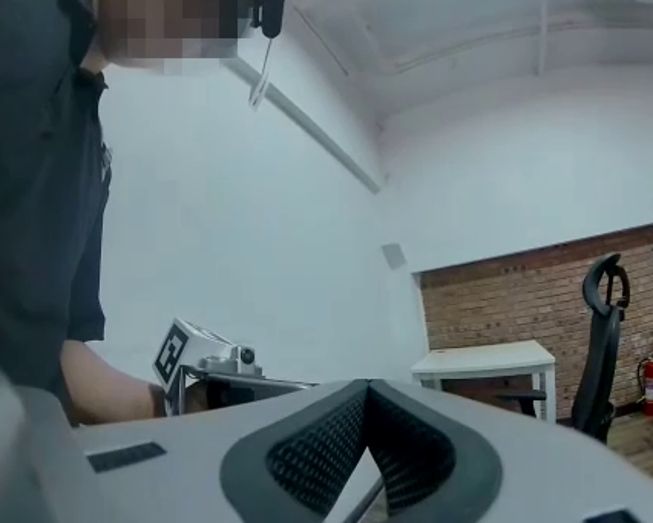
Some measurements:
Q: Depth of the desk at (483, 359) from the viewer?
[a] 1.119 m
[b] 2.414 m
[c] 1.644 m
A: a
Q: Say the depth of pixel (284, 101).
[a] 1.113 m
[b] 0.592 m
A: a
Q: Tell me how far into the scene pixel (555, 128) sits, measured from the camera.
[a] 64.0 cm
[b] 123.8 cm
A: b
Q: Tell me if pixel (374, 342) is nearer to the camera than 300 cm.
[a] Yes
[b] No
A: a
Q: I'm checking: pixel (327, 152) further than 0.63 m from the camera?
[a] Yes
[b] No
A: a
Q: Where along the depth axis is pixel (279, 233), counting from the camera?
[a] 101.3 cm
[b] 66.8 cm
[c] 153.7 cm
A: a
